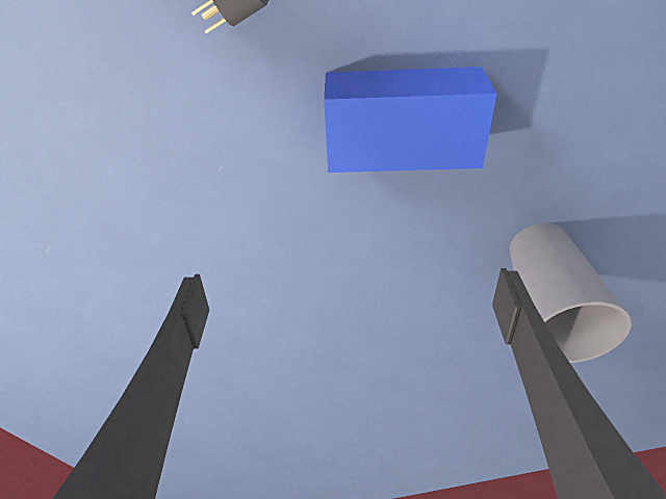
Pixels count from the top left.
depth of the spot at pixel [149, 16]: 0.333 meters.
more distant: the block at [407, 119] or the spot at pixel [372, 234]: The spot at pixel [372, 234].
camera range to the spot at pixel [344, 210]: 0.439 meters.
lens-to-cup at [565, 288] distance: 0.375 meters.
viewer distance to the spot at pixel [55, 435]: 0.714 meters.
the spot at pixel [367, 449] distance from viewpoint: 0.731 meters.
